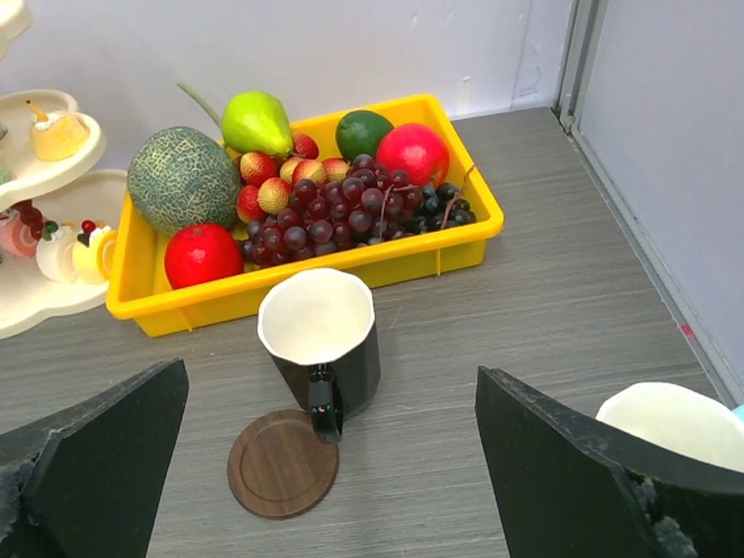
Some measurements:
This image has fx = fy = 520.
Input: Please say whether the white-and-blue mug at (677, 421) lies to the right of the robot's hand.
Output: Yep.
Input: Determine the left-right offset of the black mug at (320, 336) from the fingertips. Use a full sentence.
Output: The lateral move that lines the hand up with the black mug at (320, 336) is 10 millimeters left.
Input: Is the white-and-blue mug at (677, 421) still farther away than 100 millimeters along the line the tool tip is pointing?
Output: Nope.
